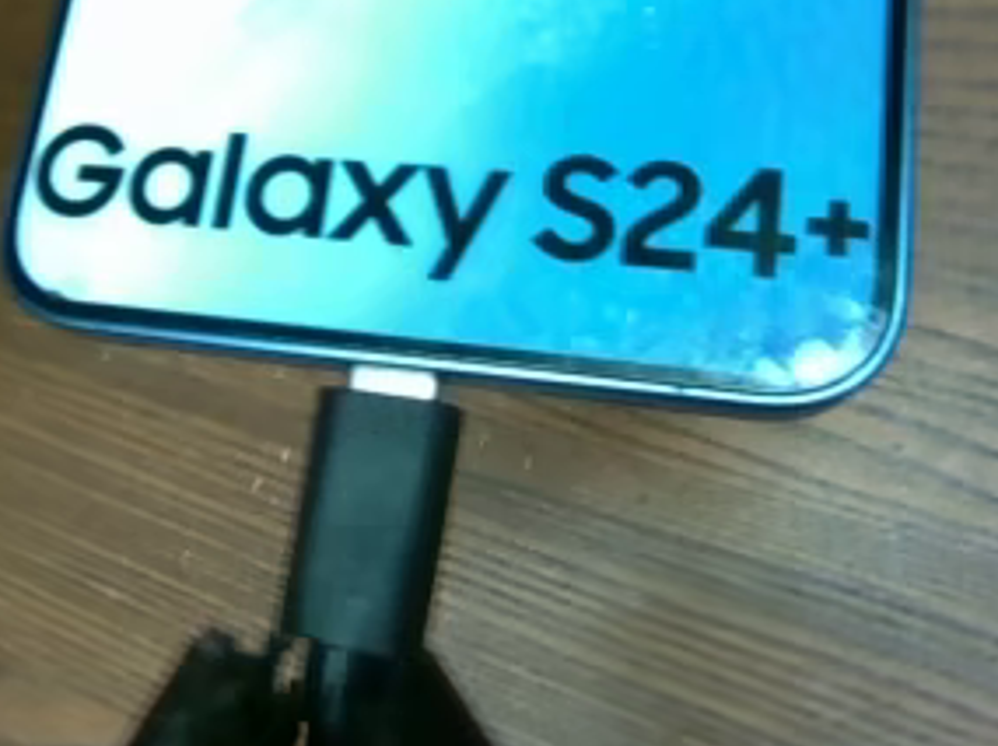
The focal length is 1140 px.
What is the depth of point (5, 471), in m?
0.334
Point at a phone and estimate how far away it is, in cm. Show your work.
Position in the image: (474, 117)
Edge pixels: (63, 14), (910, 35)
Apparent span = √((910 - 63)² + (35 - 14)²) = 847 px
Actual span ≈ 7.2 cm
Depth = focal length · actual span / apparent span = 1140 · 7.2 / 847 = 9.7 cm
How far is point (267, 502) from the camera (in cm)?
30.5
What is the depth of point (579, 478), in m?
0.281
